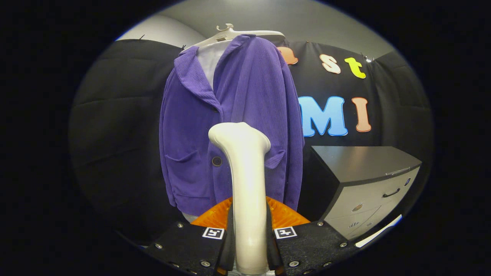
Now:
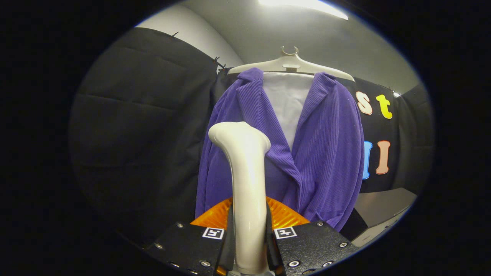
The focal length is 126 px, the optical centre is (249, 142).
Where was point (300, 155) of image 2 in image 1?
[218, 92]
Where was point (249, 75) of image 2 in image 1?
[186, 52]
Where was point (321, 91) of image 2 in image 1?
[234, 45]
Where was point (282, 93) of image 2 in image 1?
[210, 56]
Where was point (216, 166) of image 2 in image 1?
[167, 118]
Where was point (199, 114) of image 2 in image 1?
hidden
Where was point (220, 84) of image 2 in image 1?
hidden
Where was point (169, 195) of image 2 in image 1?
[157, 174]
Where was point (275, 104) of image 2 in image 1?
[204, 65]
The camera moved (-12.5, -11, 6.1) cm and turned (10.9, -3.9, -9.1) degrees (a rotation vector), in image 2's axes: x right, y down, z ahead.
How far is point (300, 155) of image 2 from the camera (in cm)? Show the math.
Same point in image 1: (218, 92)
Lens distortion: too large to triangulate
Depth ≈ 21.3 cm
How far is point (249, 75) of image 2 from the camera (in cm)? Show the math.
Same point in image 1: (186, 52)
Lens distortion: too large to triangulate
Depth ≈ 25.2 cm
